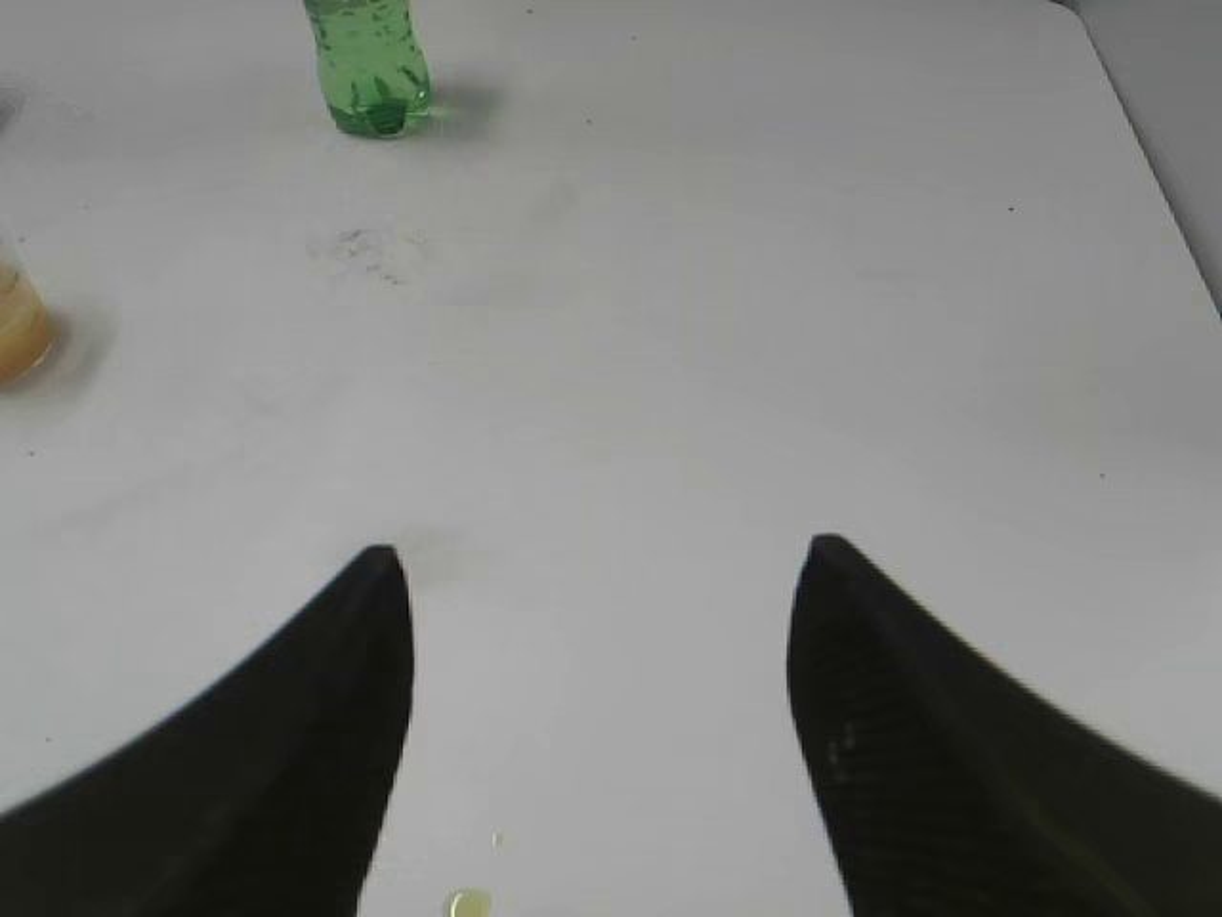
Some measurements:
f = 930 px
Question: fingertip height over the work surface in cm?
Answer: 21.7 centimeters.

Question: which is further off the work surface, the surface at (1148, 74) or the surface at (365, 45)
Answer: The surface at (365, 45).

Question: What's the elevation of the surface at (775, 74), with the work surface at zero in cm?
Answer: 0.0 centimeters.

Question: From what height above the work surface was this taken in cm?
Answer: 32.9 centimeters.

